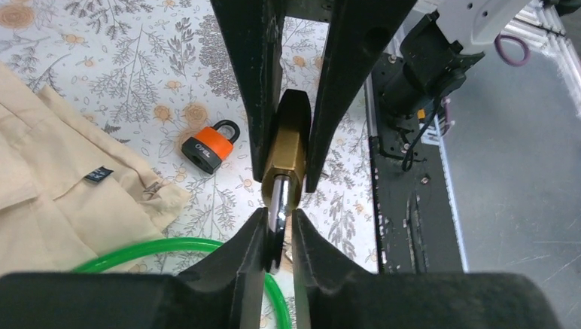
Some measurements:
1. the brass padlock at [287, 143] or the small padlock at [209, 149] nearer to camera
the brass padlock
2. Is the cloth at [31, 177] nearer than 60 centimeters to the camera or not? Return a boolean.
true
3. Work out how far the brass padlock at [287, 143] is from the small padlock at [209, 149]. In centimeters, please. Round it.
25 centimeters
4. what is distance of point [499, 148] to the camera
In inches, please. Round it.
22 inches
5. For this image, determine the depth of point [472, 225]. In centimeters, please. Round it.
46 centimeters
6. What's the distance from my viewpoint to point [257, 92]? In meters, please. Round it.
0.12 meters
